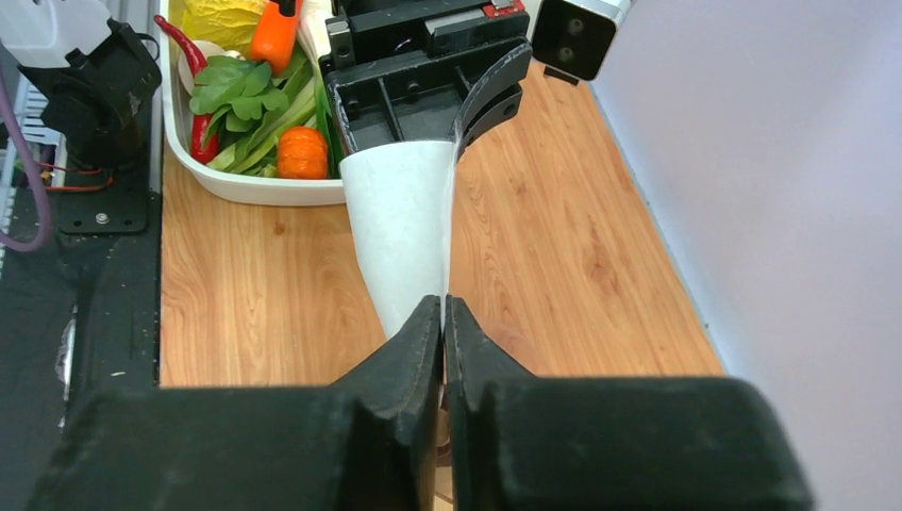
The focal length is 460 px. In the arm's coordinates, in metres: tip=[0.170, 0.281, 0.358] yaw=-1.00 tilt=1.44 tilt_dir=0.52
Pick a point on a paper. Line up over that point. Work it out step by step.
Paper: pixel (396, 175)
Spot straight below the gripper: (300, 453)
Gap right in the image ≈ -0.017 m, after correcting for the viewing angle (in raw pixels, the point is right of the landing spot)
Gap up in the image ≈ 0.043 m
Image right, in the arm's axes = (cos(yaw), sin(yaw)) = (cos(-1.00), sin(-1.00)) = (0.540, -0.841)
Image up, in the arm's axes = (-sin(yaw), cos(yaw)) = (0.841, 0.540)
Move = gap right × image right + gap up × image up = -0.017 × (0.540, -0.841) + 0.043 × (0.841, 0.540) = (0.027, 0.038) m
Goal = tip + move = (0.170, 0.281) + (0.027, 0.038) = (0.197, 0.319) m
Distance to move = √(0.027² + 0.038²) = 0.047 m
Lined up before moving (within 0.02 m)? 0.047 ≥ 0.02, so no
